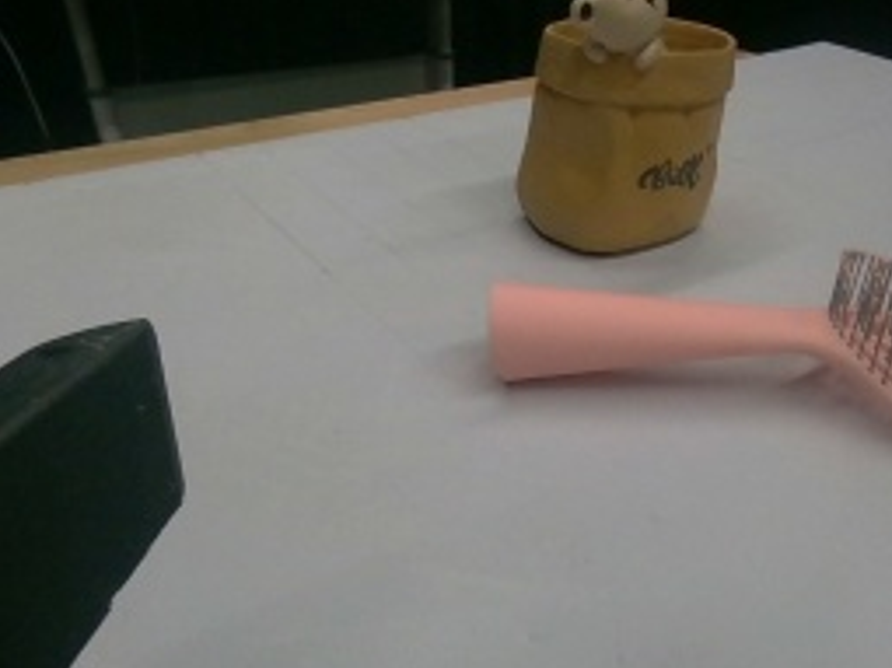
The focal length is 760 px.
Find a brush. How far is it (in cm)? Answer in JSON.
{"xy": [683, 330], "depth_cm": 23.1}
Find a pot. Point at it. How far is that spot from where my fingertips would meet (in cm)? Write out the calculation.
Where the fingertips would meet: at (549, 363), depth ≈ 10.8 cm
Pot: at (627, 141), depth ≈ 28.3 cm
Forward = object depth - fingertip depth = 28.3 - 10.8 = 17.5 cm
Right of the fingertips ≈ 3.7 cm
Down from the fingertips ≈ -9.0 cm
Straight-line distance = √(forward² + right² + down²) = √(17.5² + 3.7² + (-9.0)²) = 20.0 cm
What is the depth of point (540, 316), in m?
0.217
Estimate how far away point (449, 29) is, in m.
1.757
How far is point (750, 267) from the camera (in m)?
0.308
